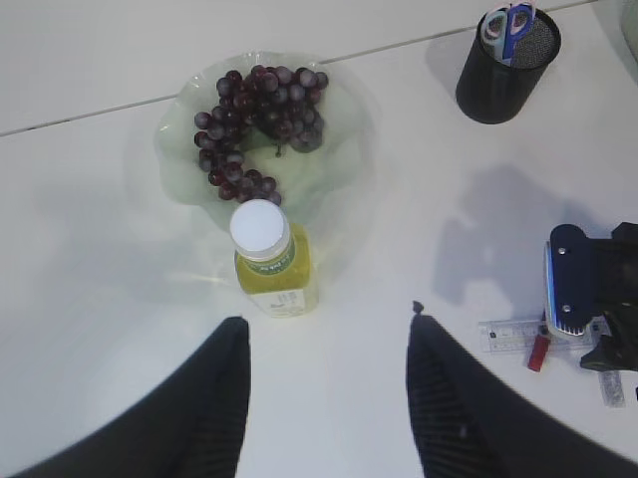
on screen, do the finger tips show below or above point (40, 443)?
Above.
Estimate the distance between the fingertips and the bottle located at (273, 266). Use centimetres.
24.4 centimetres.
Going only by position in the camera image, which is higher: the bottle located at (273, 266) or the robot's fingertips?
The bottle located at (273, 266).
